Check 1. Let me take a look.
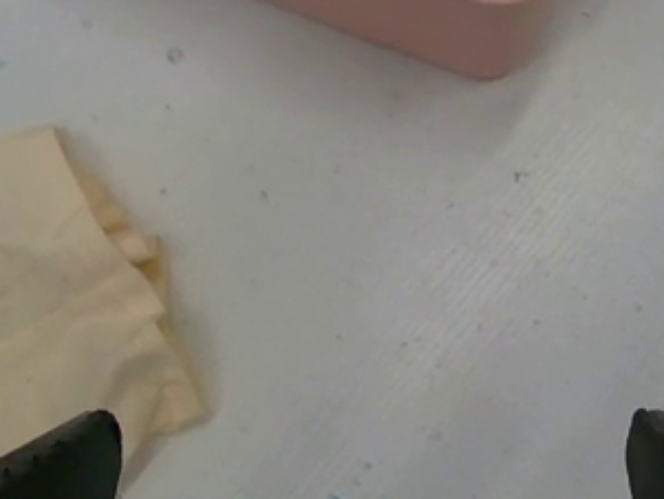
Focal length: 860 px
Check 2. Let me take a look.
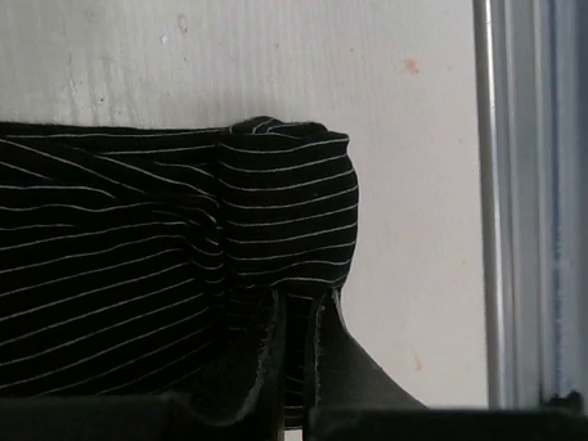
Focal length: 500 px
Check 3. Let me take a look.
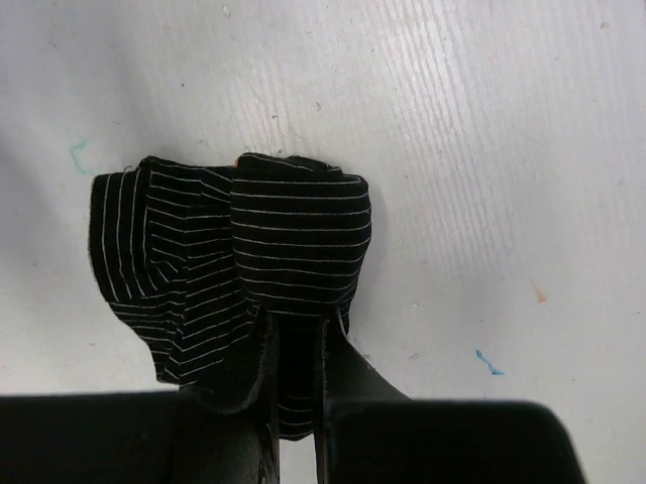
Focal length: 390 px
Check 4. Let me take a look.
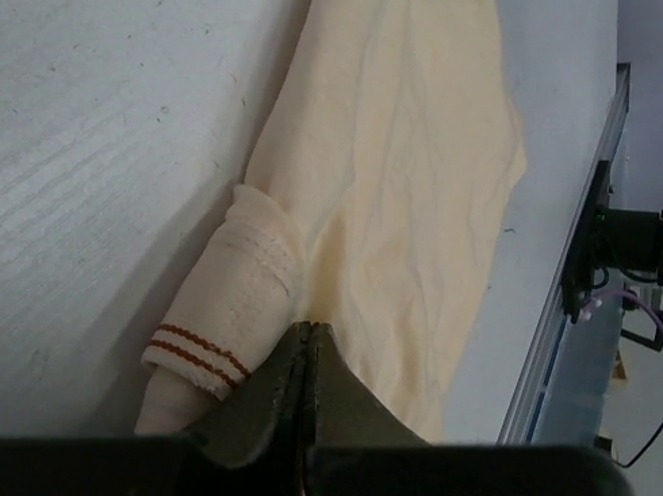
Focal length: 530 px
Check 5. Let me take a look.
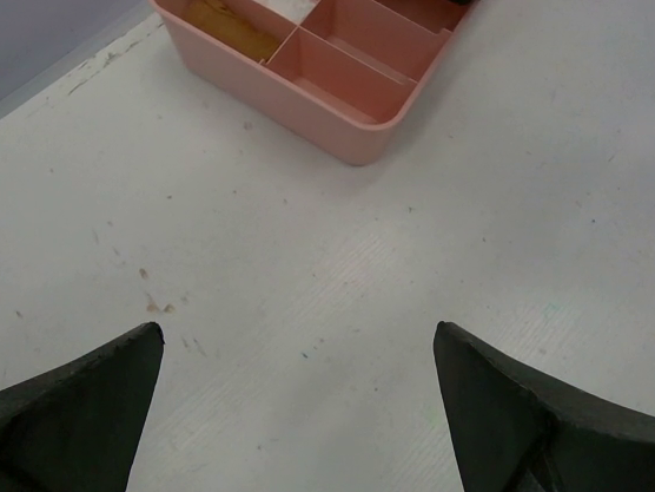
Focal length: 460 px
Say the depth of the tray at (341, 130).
Roughly 367 mm.
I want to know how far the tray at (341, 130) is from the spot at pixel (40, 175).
Roughly 268 mm.
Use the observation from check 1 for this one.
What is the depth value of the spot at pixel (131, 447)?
Roughly 348 mm.
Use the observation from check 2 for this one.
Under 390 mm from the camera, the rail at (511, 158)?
Yes.
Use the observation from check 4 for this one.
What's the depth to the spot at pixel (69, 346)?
Roughly 99 mm.
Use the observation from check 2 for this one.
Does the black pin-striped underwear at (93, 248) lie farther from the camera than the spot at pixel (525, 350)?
No.
